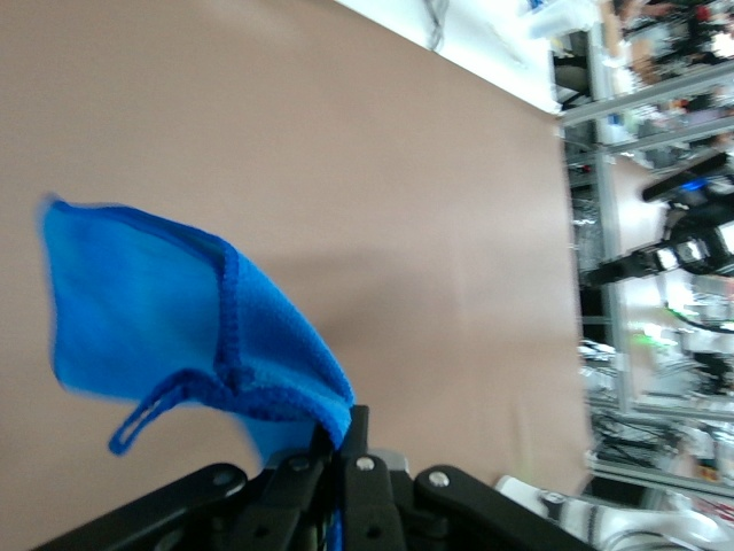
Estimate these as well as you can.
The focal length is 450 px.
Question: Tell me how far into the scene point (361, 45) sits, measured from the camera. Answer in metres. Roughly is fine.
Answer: From the viewpoint of this photo, point (361, 45) is 0.74 metres away.

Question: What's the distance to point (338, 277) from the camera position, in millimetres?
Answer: The z-distance from the camera to point (338, 277) is 659 millimetres.

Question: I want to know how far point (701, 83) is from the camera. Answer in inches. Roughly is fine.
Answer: In this image, the depth of point (701, 83) is roughly 45 inches.

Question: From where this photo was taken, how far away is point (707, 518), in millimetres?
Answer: The z-distance from the camera to point (707, 518) is 837 millimetres.

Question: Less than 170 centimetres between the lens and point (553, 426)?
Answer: Yes.

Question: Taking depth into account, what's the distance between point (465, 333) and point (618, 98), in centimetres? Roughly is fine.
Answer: Point (618, 98) lies at a distance from point (465, 333) of about 94 centimetres.

